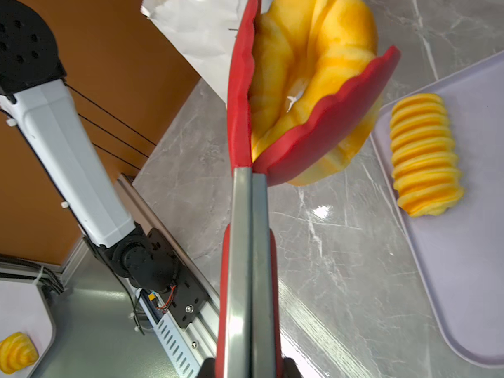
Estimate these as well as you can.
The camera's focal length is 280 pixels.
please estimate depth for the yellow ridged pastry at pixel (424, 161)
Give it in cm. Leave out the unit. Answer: 31.2
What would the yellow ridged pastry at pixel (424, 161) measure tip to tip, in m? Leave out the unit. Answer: 0.142
